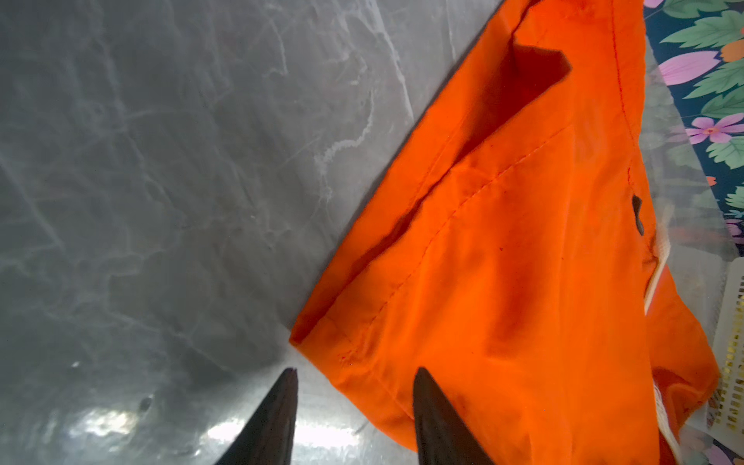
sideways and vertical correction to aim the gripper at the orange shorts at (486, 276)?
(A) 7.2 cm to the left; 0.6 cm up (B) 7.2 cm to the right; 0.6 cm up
B
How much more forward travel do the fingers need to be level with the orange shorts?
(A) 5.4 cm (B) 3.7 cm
A
